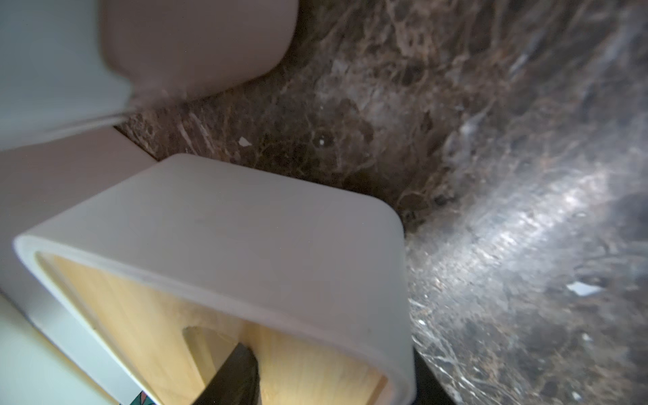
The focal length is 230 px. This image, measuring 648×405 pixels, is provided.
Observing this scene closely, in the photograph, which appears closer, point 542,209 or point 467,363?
point 542,209

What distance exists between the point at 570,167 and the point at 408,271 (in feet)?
0.229

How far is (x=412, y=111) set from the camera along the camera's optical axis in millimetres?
83

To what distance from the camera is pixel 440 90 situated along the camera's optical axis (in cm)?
7.6

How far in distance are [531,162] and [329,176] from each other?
0.075m

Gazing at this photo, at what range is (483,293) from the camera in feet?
0.337

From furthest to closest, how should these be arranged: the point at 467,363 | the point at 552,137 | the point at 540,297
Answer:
1. the point at 467,363
2. the point at 540,297
3. the point at 552,137

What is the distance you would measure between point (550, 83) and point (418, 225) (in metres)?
0.059

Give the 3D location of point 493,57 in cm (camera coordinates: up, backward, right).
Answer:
(4.2, -6.7, 5.1)

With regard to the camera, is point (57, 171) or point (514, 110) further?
point (57, 171)

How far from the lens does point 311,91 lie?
9.6cm

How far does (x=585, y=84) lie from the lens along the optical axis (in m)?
0.062

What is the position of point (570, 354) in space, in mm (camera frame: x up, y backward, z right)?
(-59, -98, 108)

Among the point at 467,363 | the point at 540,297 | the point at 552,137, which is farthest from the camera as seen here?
the point at 467,363

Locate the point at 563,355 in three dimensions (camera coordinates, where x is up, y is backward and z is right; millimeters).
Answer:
(-60, -99, 107)

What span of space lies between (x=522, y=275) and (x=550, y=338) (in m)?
0.033

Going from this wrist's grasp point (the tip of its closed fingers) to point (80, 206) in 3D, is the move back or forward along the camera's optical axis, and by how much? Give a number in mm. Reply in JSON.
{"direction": "back", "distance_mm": 28}

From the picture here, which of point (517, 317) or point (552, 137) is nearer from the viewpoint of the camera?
point (552, 137)

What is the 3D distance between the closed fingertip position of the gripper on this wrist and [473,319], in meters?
0.076

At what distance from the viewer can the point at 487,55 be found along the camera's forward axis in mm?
67

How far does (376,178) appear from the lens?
0.331 ft

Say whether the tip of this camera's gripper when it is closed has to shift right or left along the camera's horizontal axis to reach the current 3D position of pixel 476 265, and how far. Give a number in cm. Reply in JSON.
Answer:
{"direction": "right", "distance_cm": 6.7}

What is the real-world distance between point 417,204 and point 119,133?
0.211 meters

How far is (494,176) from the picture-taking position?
0.080 metres

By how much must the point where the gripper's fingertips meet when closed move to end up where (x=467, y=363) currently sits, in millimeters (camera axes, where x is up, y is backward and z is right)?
(-30, -31, 81)

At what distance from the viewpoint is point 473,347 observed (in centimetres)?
11.9
